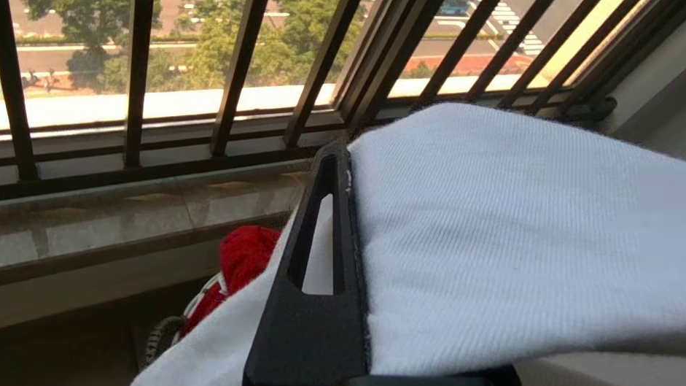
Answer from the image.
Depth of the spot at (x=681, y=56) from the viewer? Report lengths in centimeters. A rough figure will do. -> 117
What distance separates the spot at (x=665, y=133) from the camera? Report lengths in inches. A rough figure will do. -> 50
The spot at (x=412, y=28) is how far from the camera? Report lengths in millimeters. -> 701
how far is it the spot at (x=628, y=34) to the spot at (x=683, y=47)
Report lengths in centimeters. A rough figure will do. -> 17
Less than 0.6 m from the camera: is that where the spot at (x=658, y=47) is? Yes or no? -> no
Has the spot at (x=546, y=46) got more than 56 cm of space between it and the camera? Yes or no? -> yes
